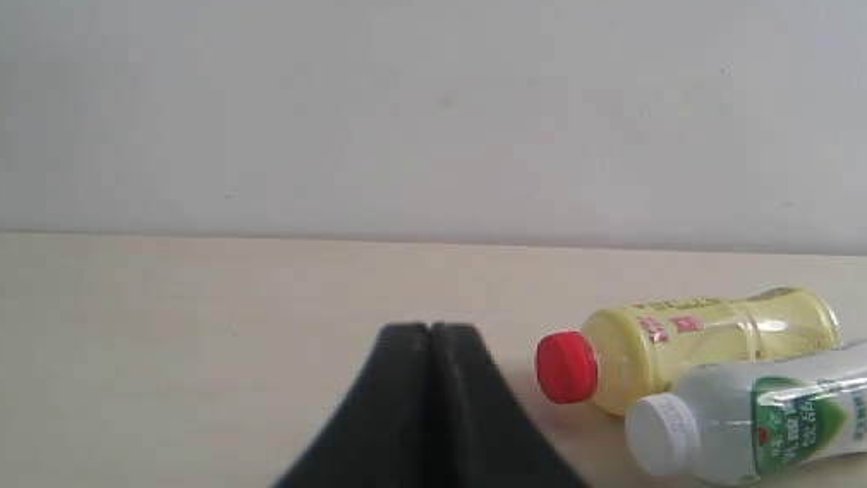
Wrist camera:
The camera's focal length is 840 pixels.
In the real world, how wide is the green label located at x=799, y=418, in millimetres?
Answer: 42 millimetres
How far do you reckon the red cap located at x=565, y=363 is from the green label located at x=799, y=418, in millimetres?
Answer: 124 millimetres
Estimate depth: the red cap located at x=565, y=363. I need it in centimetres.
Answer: 49.1 centimetres
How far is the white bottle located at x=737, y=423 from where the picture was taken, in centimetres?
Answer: 43.6 centimetres
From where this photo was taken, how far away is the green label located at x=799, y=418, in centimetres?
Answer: 44.7 centimetres
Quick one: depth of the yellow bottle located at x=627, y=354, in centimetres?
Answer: 48.9 centimetres
